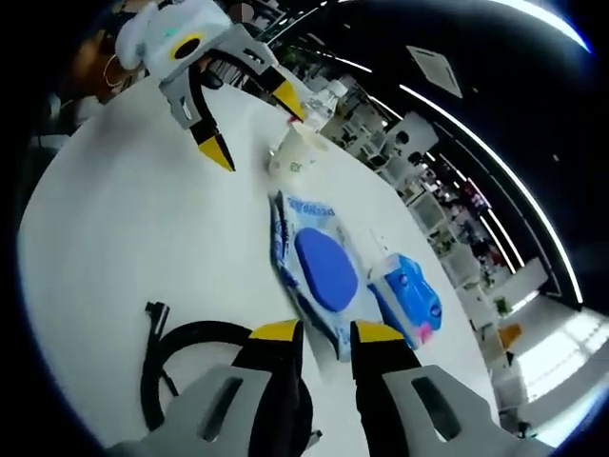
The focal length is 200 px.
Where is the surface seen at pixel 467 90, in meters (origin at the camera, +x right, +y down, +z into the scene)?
(2.390, -2.339, 2.088)

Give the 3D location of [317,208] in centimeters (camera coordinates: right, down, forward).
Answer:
(-0.9, -3.7, 31.1)

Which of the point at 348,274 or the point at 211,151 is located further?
the point at 348,274

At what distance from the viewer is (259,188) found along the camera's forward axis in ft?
0.890

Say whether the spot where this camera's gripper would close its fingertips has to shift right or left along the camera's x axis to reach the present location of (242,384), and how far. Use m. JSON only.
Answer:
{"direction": "left", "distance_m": 0.039}

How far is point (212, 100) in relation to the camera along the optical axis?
1.074 feet

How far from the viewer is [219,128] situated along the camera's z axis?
288mm

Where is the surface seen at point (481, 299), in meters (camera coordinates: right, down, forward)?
(2.410, 1.032, 2.287)

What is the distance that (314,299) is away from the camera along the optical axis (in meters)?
0.205

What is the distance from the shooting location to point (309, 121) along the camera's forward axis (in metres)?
0.299

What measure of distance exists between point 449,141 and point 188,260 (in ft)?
16.914

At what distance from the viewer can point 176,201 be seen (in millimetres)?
164

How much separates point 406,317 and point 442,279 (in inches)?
23.15

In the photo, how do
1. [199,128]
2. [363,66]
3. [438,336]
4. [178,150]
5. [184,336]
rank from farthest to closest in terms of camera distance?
1. [363,66]
2. [438,336]
3. [178,150]
4. [199,128]
5. [184,336]

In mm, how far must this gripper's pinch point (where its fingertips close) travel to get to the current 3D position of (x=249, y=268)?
103

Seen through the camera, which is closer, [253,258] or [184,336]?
[184,336]

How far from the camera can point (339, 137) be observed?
4.162 metres

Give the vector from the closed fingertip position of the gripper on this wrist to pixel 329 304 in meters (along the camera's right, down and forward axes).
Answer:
(-0.005, 0.021, 0.078)

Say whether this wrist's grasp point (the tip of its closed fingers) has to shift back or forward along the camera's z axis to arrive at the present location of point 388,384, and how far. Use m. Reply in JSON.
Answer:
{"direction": "back", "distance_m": 0.073}

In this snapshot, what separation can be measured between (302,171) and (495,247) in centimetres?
515.8

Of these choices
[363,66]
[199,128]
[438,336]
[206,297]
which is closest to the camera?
[206,297]

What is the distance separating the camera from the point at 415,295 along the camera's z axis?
268mm

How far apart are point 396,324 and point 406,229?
52.8cm

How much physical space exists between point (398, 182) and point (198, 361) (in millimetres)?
3292

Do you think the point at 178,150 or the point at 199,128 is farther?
the point at 178,150

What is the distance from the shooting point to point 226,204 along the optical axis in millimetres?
213

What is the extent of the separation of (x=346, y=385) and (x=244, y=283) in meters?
0.149
